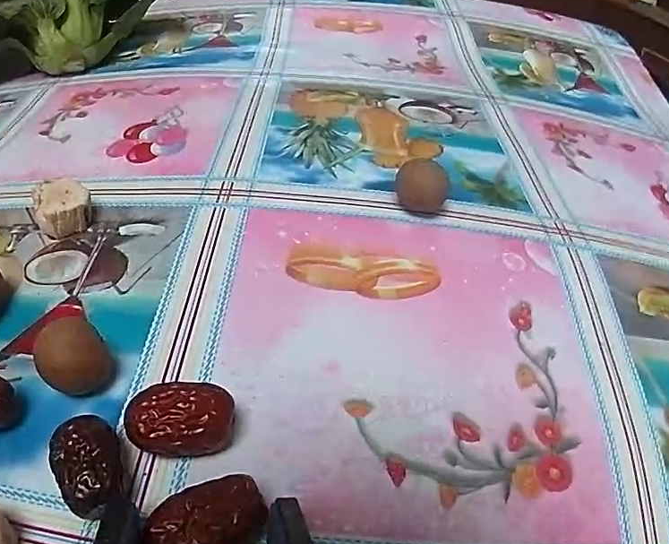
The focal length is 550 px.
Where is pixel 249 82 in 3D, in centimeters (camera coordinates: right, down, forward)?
(-4.6, -11.6, 32.2)

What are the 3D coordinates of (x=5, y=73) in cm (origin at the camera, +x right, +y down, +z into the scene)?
(-23.0, -16.0, 34.0)

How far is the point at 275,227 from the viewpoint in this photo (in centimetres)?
20.8

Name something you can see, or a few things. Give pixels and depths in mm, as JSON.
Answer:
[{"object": "wrinkled red date", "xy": [203, 522], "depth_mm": 107}]

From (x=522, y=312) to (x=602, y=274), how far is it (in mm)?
52

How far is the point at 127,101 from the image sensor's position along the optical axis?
0.299 metres

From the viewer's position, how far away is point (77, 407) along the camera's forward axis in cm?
13.9

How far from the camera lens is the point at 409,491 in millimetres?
132

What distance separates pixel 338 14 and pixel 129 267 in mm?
330

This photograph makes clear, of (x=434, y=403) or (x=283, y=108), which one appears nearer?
(x=434, y=403)

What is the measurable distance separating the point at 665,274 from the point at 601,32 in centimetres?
35.4

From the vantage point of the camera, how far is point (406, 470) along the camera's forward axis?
0.447 feet

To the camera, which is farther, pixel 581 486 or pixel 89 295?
pixel 89 295

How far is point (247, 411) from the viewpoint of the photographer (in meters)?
0.145

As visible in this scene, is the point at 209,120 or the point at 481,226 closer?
the point at 481,226

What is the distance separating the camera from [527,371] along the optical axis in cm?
16.7

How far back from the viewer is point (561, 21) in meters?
0.459

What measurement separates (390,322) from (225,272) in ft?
0.192
